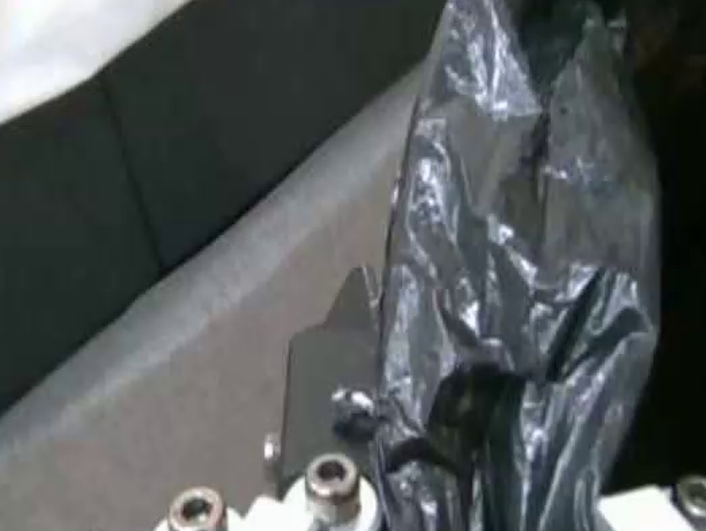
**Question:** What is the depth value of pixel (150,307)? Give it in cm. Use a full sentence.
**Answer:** The camera is separated from pixel (150,307) by 36.9 centimeters.

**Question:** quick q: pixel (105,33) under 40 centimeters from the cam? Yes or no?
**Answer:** Yes

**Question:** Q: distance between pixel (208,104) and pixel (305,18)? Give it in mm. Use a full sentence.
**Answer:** The direct distance between pixel (208,104) and pixel (305,18) works out to 73 millimeters.

